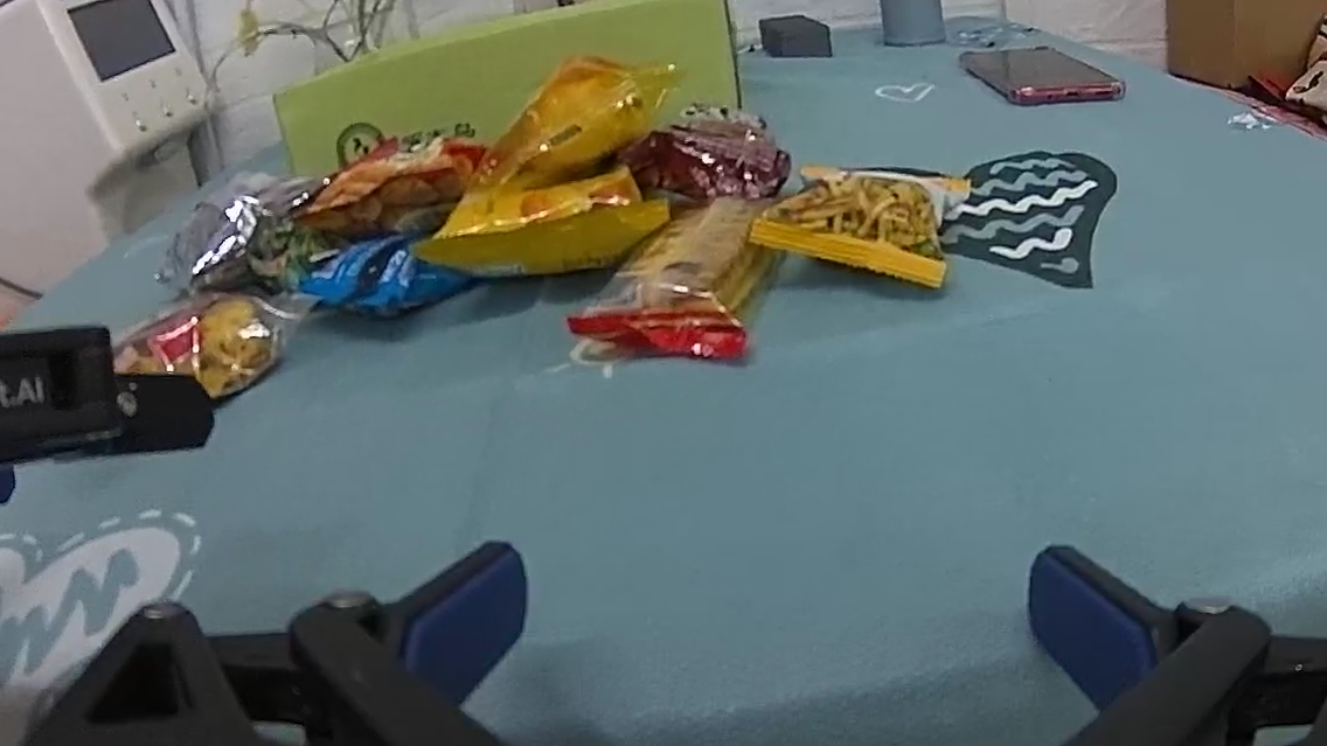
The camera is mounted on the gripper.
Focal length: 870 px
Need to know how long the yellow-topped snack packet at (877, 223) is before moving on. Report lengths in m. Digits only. 0.056
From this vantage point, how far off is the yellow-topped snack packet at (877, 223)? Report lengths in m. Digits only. 0.290
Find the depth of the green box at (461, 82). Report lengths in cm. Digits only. 45.7
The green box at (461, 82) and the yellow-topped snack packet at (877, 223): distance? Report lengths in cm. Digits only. 29.5
